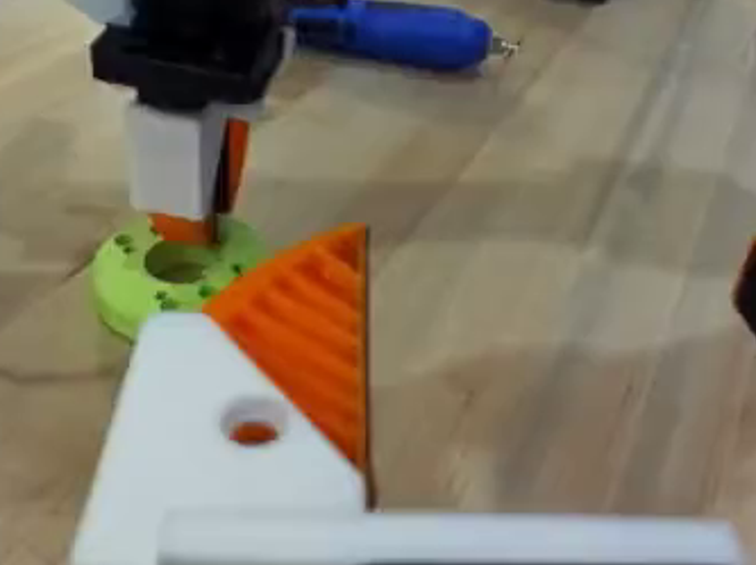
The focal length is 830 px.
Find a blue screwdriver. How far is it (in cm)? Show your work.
Pixel: (418, 35)
Edges: (399, 61), (406, 2)
Apparent span = sqrt((406 - 399)**2 + (61 - 2)**2) = 59 px
True span ~ 4.4 cm
Distance = focal length * true span / apparent span = 830 * 4.4 / 59 = 61.9 cm
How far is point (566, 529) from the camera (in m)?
0.103
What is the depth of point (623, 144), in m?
0.567
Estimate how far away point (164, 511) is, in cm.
11.5
